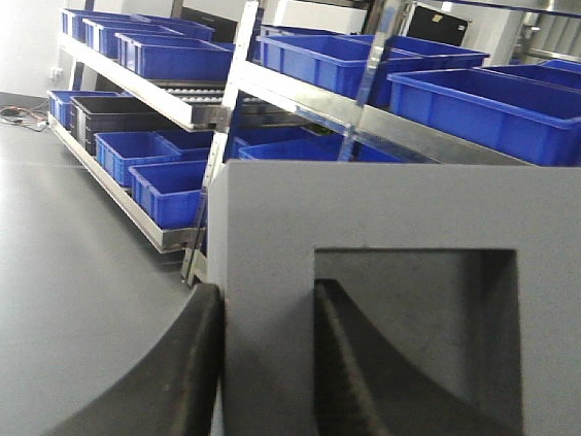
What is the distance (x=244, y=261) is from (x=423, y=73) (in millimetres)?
1395

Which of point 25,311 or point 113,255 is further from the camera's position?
point 113,255

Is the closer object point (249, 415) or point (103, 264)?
point (249, 415)

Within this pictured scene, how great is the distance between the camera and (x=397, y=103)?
1356mm

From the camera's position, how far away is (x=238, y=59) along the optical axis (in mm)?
1911

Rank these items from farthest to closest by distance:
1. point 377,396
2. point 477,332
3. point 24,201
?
point 24,201
point 477,332
point 377,396

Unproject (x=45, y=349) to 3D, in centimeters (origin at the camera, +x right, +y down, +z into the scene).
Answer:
(-76.2, 41.0, 159.1)

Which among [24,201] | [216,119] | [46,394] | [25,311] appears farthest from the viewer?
[24,201]

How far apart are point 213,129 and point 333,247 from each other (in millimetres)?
1978

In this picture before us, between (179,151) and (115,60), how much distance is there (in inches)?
22.52

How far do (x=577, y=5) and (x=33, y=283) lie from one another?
6.294 feet

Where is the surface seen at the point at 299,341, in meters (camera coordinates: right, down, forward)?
(0.002, 0.027, 0.115)

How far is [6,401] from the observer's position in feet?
4.48

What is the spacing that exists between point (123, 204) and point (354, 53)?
1.28 m

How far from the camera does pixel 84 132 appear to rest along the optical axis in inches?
109.14

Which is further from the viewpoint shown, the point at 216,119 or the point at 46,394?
the point at 216,119

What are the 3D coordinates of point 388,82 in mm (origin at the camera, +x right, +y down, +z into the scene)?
(280, -385, 1448)

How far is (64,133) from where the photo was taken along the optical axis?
3.09 metres

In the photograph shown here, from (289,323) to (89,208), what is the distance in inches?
107.49

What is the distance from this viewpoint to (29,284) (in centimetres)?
189.0

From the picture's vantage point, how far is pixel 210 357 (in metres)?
0.08

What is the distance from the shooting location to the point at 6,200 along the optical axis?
8.139 ft

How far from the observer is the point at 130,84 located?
2353mm
